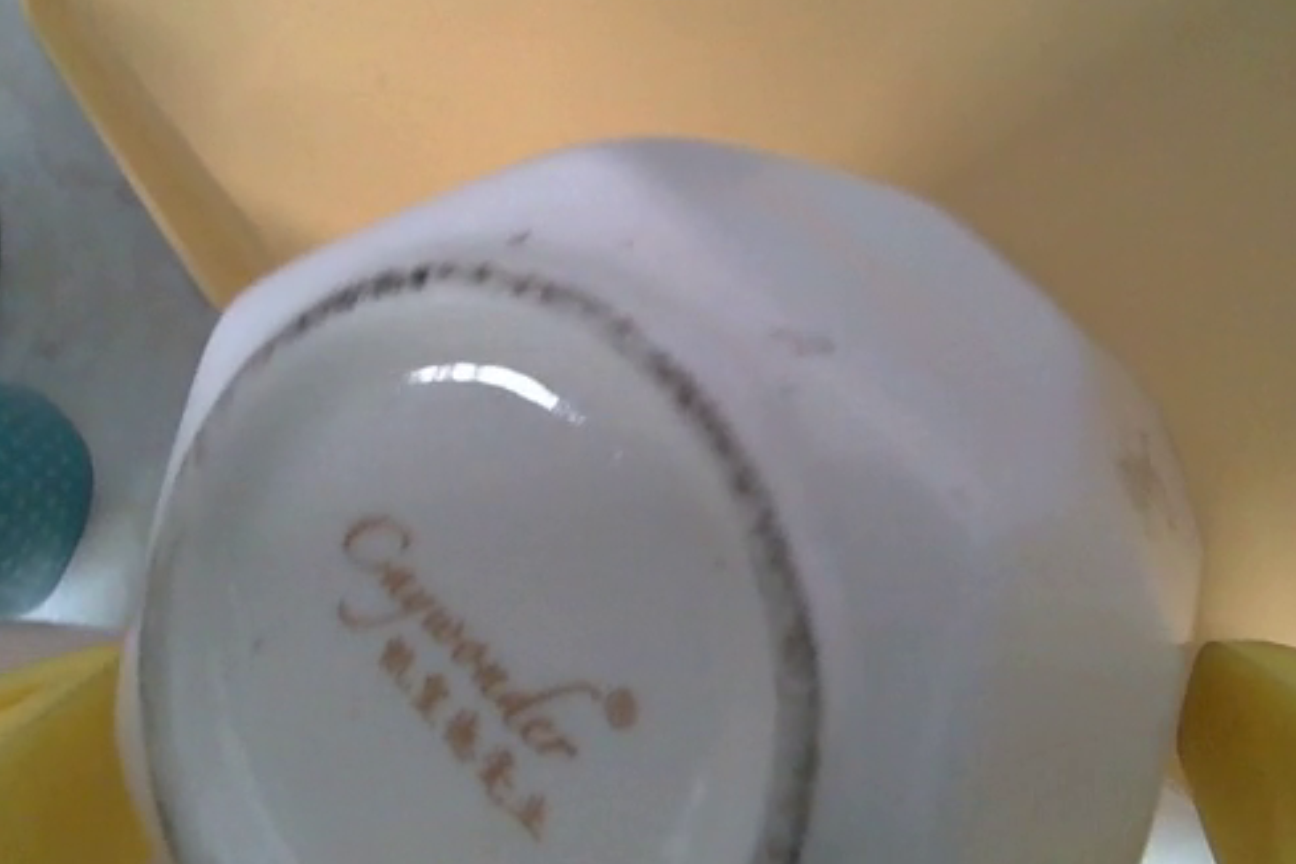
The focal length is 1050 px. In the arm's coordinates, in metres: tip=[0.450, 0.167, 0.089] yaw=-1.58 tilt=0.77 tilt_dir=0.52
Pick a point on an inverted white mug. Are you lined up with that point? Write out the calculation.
Inverted white mug: at (624, 584)
Where the gripper would land, going straight down: (683, 696)
Offset right in the picture ≈ 0.013 m (measured parallel to the ground, though from here the point appears left of the landing spot)
Offset up in the picture ≈ 0.012 m
Picture right, in the arm's axes = (cos(yaw), sin(yaw)) = (cos(-1.58), sin(-1.58)) = (-0.009, -1.000)
Picture up, in the arm's axes = (-sin(yaw), cos(yaw)) = (1.000, -0.009)
Move = offset right × picture right + offset up × picture up = 0.013 × (-0.009, -1.000) + 0.012 × (1.000, -0.009) = (0.012, -0.013) m
New position = tip + move = (0.450, 0.167) + (0.012, -0.013) = (0.462, 0.154) m
Length of the move = √(0.012² + (-0.013)²) = 0.018 m
Lined up (within 0.02 m)? 0.018 < 0.02, so yes
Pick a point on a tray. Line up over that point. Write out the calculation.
Tray: at (1151, 266)
Where the gripper would land, going straight down: (683, 696)
Offset right in the picture ≈ 0.041 m
Offset up in the picture ≈ 0.050 m
Picture right, in the arm's axes = (cos(yaw), sin(yaw)) = (cos(-1.58), sin(-1.58)) = (-0.009, -1.000)
Picture up, in the arm's axes = (-sin(yaw), cos(yaw)) = (1.000, -0.009)
Move = offset right × picture right + offset up × picture up = 0.041 × (-0.009, -1.000) + 0.050 × (1.000, -0.009) = (0.050, -0.041) m
New position = tip + move = (0.450, 0.167) + (0.050, -0.041) = (0.500, 0.126) m
Length of the move = √(0.050² + (-0.041)²) = 0.065 m
Already lined up (within 0.02 m)? 0.065 ≥ 0.02, so no
